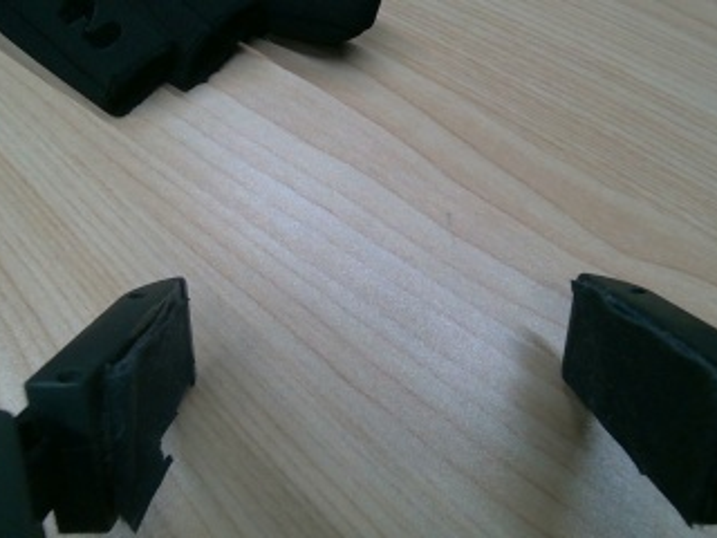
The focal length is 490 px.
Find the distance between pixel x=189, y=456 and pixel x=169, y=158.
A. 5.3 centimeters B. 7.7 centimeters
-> B
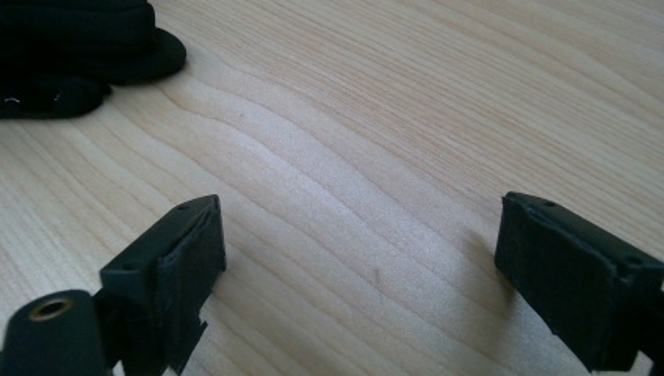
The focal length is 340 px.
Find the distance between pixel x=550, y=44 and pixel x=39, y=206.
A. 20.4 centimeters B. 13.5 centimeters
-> A
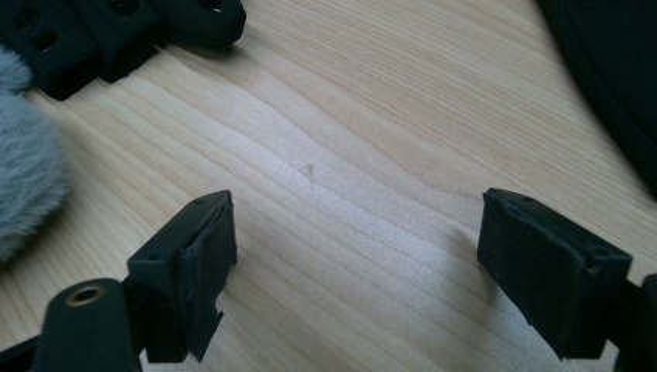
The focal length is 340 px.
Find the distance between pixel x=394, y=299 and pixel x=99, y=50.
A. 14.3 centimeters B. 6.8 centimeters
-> A
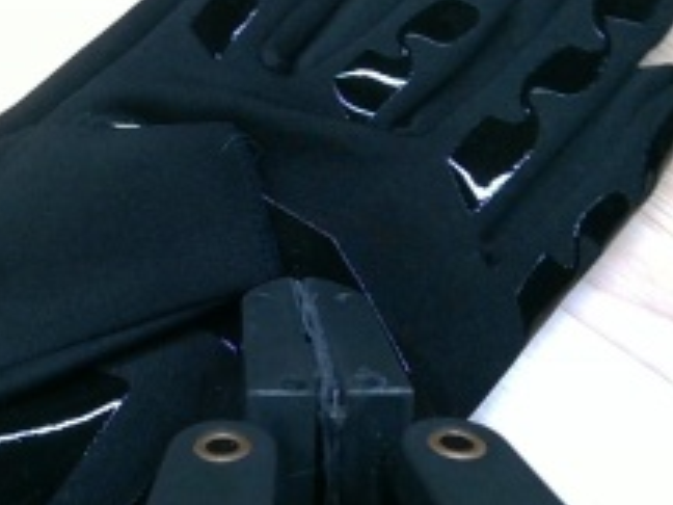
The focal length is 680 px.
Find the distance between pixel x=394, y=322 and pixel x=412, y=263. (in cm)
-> 1.1 centimeters
